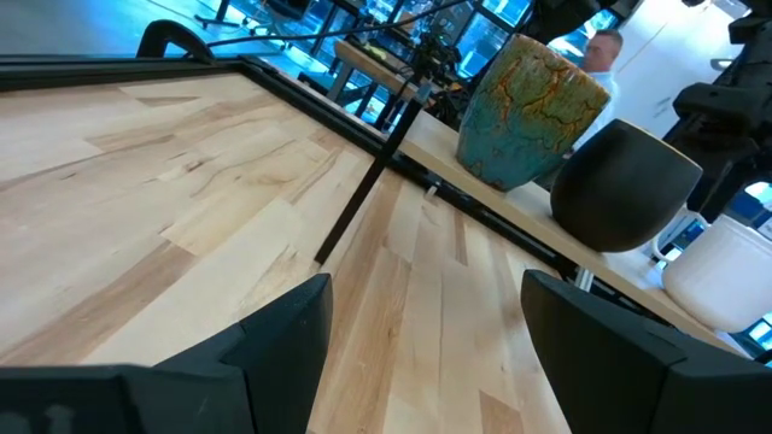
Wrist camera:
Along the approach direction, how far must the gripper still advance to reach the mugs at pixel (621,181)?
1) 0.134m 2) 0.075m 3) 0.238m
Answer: 3
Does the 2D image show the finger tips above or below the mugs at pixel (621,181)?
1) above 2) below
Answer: 2
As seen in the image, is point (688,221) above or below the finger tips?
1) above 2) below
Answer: 1
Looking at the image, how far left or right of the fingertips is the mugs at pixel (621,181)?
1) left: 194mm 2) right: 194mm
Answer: 2
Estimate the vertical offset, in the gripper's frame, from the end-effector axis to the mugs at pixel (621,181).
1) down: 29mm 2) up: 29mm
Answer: 1
